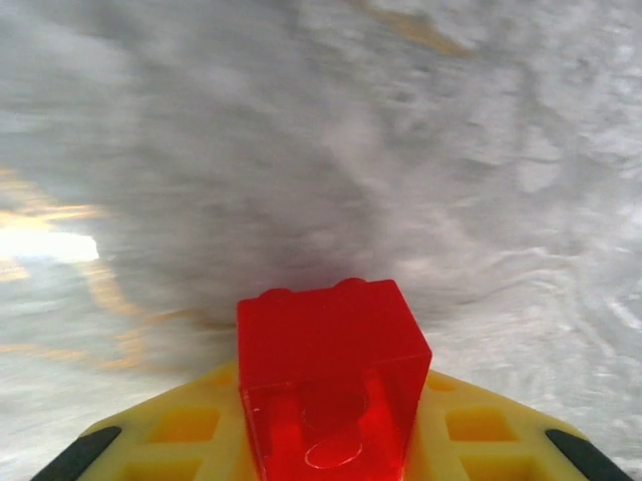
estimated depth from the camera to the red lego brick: 0.063 m.
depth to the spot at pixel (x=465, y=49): 0.074 m.
